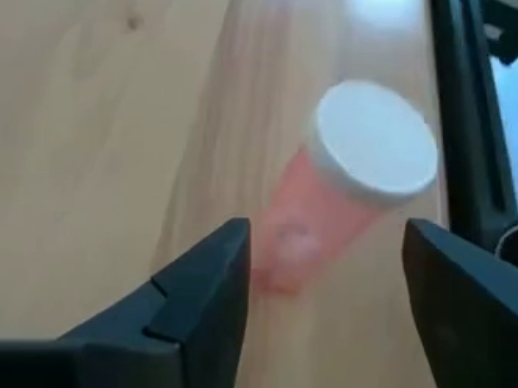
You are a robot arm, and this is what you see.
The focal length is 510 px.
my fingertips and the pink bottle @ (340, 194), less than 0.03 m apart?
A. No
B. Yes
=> B
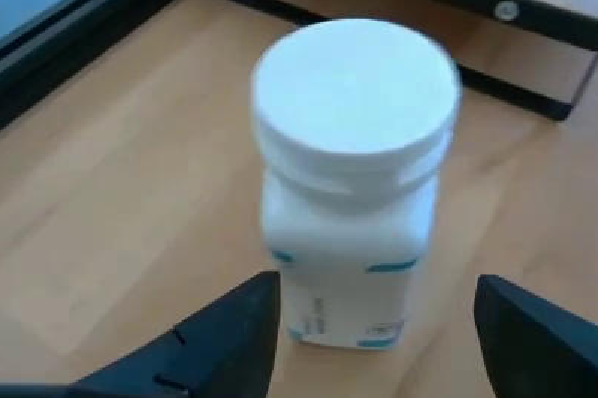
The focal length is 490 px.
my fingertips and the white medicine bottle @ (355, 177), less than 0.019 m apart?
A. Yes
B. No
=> B
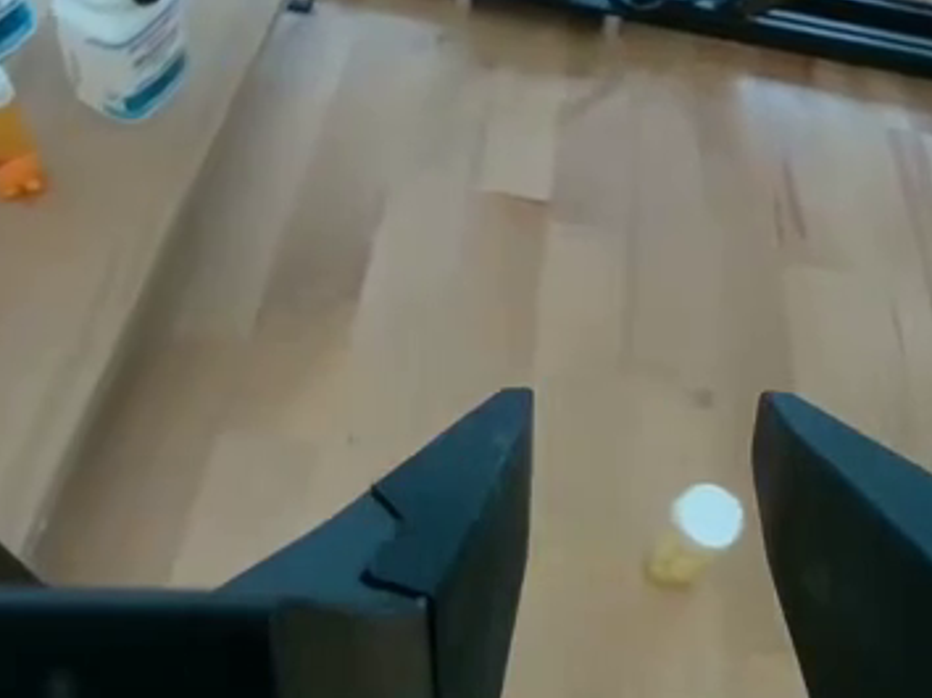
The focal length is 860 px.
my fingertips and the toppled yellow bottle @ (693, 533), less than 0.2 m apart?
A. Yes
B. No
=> B
